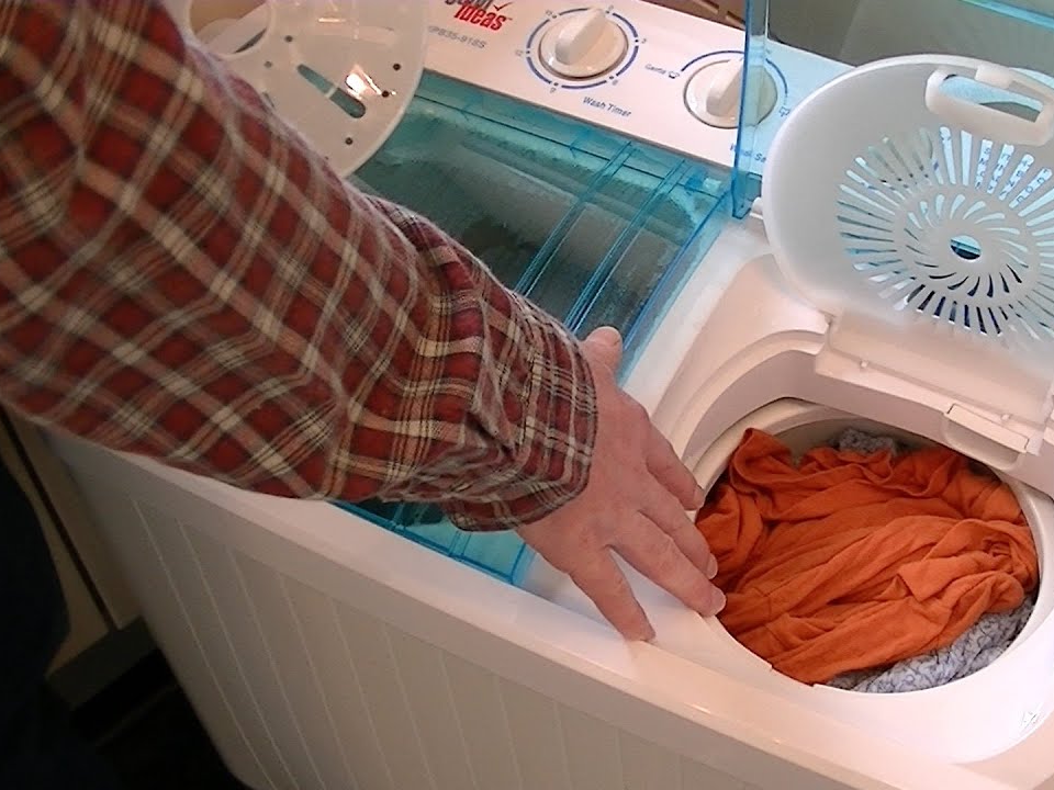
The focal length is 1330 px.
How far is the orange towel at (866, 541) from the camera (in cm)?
81.7
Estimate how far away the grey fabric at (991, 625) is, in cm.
77.3
